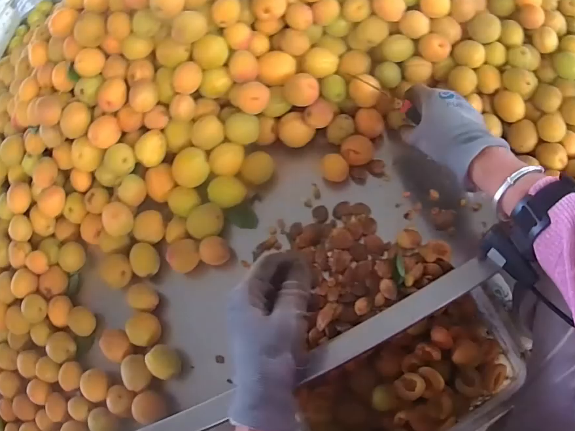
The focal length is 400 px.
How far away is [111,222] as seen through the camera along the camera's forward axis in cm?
46.3

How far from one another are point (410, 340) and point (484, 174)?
0.973 feet

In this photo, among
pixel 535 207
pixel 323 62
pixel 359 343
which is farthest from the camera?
pixel 323 62

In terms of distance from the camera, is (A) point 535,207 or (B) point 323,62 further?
(B) point 323,62

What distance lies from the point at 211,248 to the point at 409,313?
0.23 meters

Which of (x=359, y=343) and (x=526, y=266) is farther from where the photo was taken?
(x=359, y=343)

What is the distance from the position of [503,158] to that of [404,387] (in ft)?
1.16

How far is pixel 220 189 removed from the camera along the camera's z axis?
19.56 inches

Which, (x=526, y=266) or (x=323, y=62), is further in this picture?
(x=323, y=62)

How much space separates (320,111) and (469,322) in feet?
1.23

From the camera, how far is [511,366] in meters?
0.52

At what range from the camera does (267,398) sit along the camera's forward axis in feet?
0.93

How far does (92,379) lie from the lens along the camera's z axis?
1.380 feet

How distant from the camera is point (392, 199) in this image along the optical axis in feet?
1.56

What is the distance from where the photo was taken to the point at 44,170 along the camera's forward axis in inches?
19.11

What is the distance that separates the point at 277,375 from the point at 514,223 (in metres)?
0.25

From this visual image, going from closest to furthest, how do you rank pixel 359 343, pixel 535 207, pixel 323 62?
pixel 535 207
pixel 359 343
pixel 323 62

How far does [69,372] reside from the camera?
0.44 meters

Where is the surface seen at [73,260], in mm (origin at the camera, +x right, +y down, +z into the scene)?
(-305, 62, 509)

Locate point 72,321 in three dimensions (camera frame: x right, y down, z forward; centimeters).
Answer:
(-29.3, 13.8, 47.0)

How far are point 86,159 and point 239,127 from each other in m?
0.21

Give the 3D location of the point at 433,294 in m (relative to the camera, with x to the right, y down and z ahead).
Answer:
(0.146, 0.081, 0.383)

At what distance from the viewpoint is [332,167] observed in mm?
477
